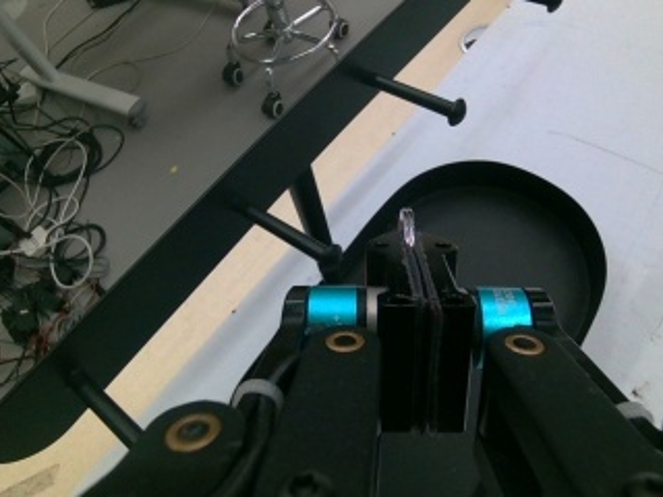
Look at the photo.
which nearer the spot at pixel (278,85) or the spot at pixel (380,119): spot at pixel (380,119)
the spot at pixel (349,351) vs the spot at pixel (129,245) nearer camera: spot at pixel (349,351)
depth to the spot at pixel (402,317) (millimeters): 83
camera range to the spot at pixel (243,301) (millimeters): 341
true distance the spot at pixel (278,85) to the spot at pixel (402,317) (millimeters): 1439
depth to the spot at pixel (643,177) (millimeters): 324
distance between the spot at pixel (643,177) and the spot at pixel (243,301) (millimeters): 318
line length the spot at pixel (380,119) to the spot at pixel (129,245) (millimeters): 1013
